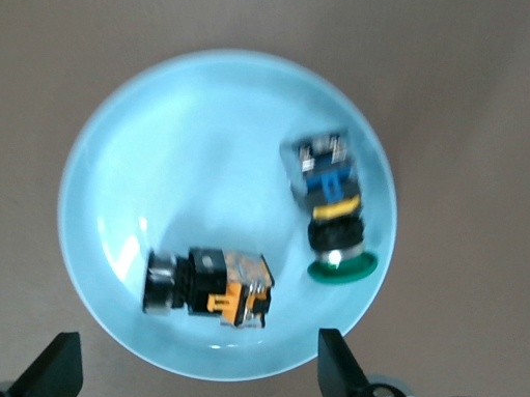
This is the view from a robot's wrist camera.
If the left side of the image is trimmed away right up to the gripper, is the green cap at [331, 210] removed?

No.

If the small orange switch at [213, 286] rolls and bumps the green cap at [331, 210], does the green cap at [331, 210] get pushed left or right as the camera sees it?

Right.

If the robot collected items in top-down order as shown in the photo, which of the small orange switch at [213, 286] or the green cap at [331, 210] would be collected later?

The small orange switch.

